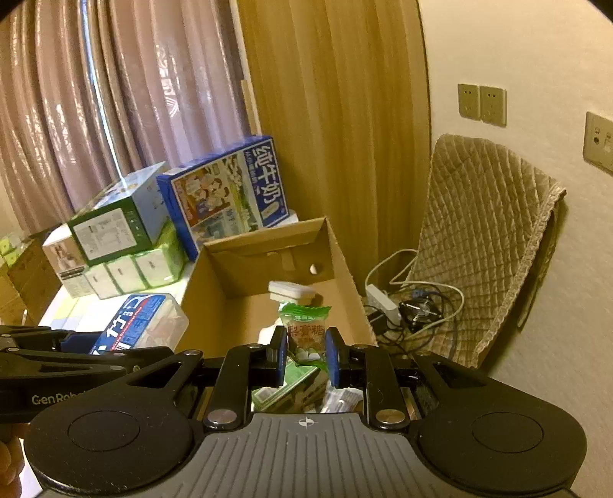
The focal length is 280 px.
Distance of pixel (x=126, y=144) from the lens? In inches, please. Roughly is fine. Approx. 49 in.
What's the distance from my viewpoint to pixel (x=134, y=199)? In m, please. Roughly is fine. Approx. 0.50 m.
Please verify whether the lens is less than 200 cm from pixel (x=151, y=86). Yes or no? Yes.
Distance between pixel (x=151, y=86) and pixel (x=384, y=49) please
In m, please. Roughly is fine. Approx. 1.21 m.
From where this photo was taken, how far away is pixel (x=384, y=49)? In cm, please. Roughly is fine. Approx. 60 cm.
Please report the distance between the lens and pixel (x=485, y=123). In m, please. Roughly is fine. Approx. 0.52 m.
